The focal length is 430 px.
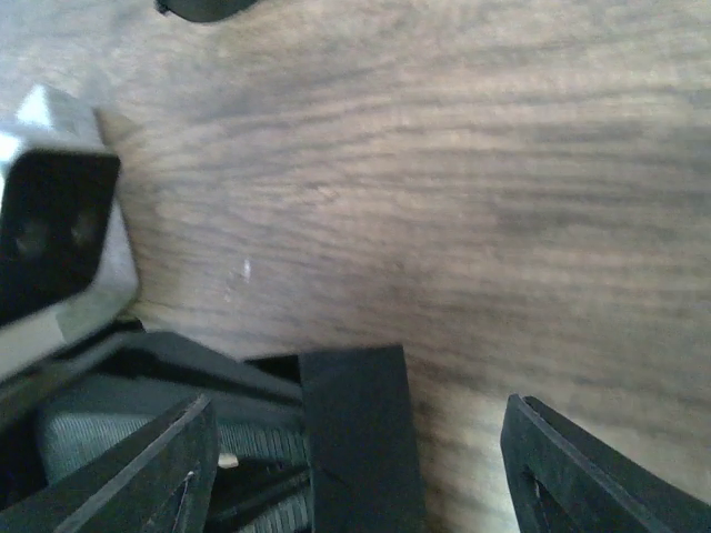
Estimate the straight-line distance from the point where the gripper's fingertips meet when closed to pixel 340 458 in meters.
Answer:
0.022

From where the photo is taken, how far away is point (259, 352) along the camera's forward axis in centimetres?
19.4

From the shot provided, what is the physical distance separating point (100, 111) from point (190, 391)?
10.72 inches

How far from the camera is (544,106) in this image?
141 mm

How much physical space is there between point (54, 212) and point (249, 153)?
0.124 meters

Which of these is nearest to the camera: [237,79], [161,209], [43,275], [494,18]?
[43,275]

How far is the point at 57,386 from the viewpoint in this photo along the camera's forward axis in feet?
0.333

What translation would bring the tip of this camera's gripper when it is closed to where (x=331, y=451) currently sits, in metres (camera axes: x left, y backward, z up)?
(0.007, -0.014, -0.013)

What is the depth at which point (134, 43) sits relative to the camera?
0.289 meters

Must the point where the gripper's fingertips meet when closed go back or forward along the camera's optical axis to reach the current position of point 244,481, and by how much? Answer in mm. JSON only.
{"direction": "forward", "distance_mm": 33}

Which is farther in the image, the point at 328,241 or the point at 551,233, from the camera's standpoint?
the point at 328,241

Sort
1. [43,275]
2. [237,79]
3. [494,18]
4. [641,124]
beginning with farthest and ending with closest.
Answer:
[237,79]
[494,18]
[641,124]
[43,275]

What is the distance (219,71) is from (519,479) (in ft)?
0.778

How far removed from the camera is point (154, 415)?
0.329 ft

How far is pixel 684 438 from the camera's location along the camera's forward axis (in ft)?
0.367

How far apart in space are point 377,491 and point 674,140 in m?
0.127

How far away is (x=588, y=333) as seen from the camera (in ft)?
0.415

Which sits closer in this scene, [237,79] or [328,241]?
[328,241]

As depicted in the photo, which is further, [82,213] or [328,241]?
[328,241]

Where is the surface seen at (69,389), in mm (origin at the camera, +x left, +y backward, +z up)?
(67, -101, -29)

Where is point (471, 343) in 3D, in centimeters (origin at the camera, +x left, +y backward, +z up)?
(-4.0, -14.5, -2.6)

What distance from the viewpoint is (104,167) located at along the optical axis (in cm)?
11.3

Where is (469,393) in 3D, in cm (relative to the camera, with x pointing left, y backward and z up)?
(-3.8, -14.3, -4.2)

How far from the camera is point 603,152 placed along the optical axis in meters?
0.130

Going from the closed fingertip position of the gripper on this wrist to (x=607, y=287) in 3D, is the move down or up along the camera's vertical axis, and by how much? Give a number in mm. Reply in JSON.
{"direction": "up", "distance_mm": 28}

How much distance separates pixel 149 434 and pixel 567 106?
14.6 centimetres
